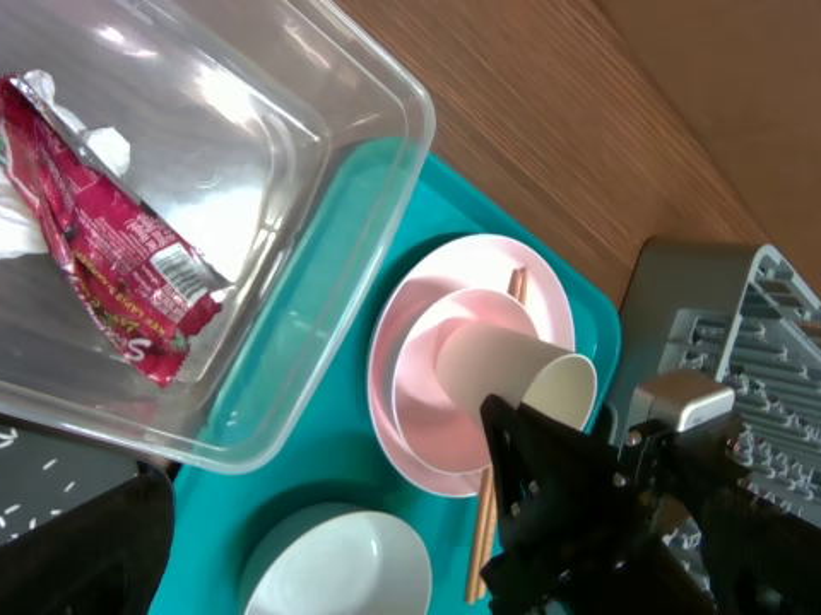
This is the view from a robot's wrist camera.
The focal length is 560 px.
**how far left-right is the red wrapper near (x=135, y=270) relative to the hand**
Left: 14.4 centimeters.

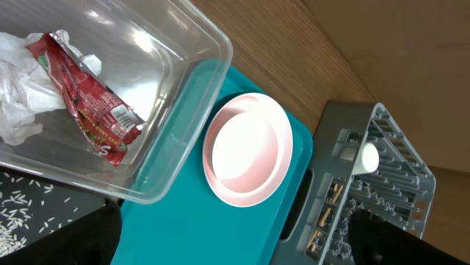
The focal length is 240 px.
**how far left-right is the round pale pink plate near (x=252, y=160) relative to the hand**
Right: 2.8 centimeters.

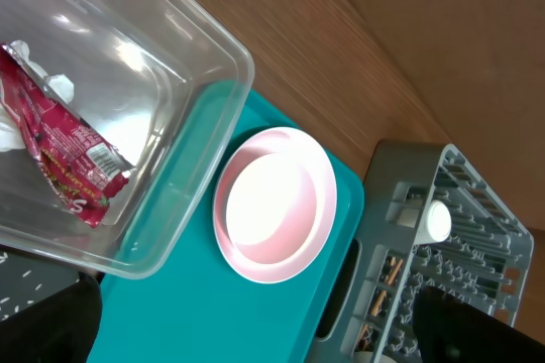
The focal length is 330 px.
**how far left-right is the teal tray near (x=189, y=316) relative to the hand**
Left: 7.6 centimeters.

